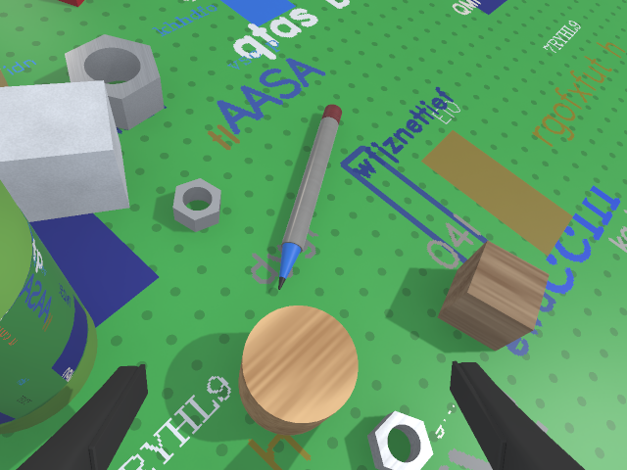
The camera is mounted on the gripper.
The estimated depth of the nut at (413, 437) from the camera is 17.0 cm.
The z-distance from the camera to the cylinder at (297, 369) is 15.1 cm.
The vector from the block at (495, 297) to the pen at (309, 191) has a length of 9.2 cm.
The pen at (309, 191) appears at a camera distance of 21.3 cm.
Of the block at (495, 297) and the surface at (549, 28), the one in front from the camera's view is the block at (495, 297).
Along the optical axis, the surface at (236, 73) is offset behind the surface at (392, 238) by 3.6 cm.
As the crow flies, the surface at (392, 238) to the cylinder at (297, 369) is 9.2 cm.
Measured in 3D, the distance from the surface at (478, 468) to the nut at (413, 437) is 2.9 cm.
